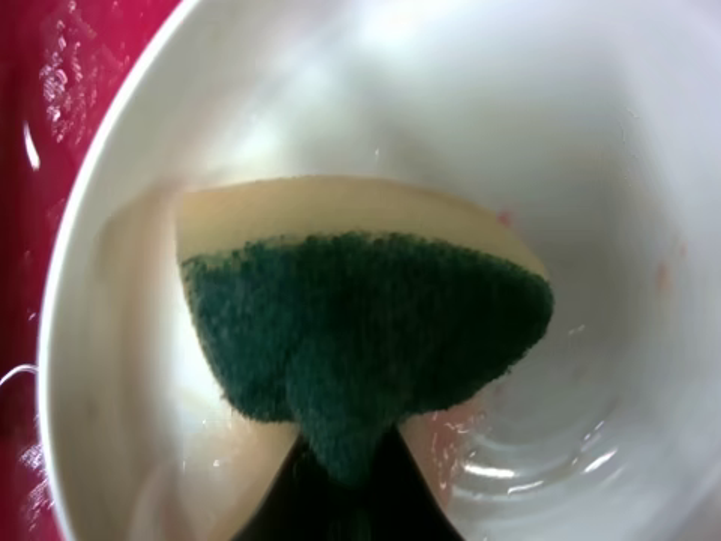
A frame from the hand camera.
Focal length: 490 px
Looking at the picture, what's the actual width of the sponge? My estimate is 53 millimetres.
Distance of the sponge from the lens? Somewhere near 75 millimetres.
